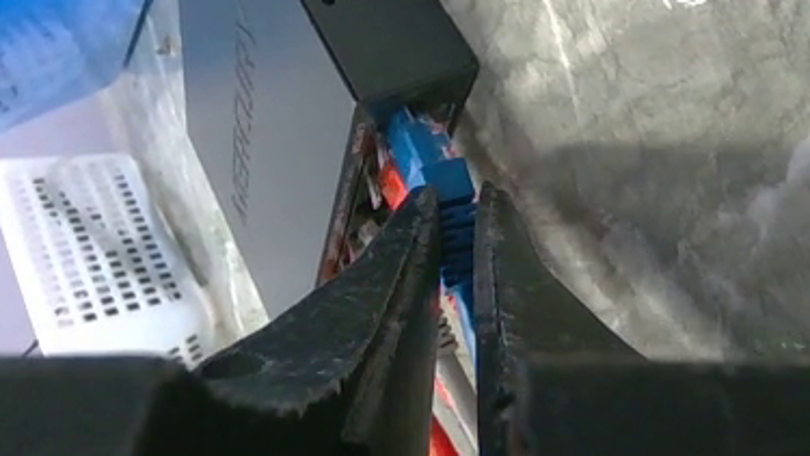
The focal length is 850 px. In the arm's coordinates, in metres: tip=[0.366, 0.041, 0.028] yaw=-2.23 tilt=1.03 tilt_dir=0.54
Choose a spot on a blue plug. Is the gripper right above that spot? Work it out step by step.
Blue plug: at (424, 158)
Where the gripper would land: (538, 176)
Offset right in the picture ≈ -0.005 m
Offset up in the picture ≈ 0.009 m
Picture right, in the arm's axes = (cos(yaw), sin(yaw)) = (cos(-2.23), sin(-2.23)) = (-0.612, -0.790)
Picture up, in the arm's axes = (-sin(yaw), cos(yaw)) = (0.790, -0.612)
Move = offset right · picture right + offset up · picture up = -0.005 · (-0.612, -0.790) + 0.009 · (0.790, -0.612) = (0.010, -0.002) m
Target = tip + move = (0.366, 0.041) + (0.010, -0.002) = (0.376, 0.039) m
Length of the move = √(0.010² + (-0.002)²) = 0.010 m
Lined up (within 0.02 m)? 0.010 < 0.02, so yes
